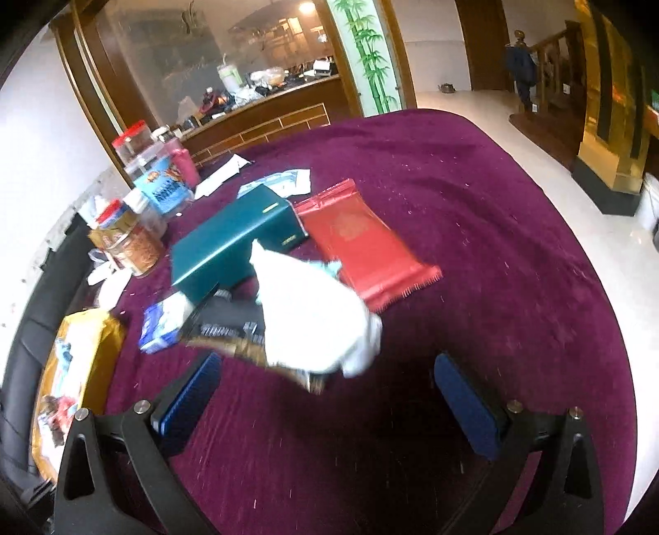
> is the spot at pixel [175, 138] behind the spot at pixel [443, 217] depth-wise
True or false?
true
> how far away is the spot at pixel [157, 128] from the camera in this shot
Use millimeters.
1113
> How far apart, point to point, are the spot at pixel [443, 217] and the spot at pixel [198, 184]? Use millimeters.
543
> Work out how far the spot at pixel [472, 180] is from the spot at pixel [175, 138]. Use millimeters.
601
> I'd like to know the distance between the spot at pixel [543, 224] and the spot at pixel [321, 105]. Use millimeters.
1034
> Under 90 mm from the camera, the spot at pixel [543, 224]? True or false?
false
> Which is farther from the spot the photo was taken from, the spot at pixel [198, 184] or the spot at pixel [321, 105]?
spot at pixel [321, 105]
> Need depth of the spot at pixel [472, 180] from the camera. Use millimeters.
265
